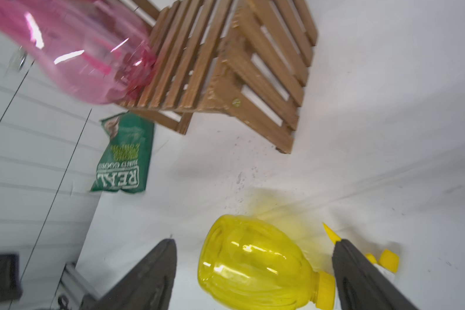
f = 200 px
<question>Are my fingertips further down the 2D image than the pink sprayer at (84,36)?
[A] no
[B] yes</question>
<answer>B</answer>
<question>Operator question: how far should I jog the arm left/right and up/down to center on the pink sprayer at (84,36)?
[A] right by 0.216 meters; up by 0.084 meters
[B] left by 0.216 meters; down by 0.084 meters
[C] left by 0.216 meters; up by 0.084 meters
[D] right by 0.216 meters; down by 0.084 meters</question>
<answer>C</answer>
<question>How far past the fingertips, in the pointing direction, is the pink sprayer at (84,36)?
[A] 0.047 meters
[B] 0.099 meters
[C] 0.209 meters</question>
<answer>C</answer>
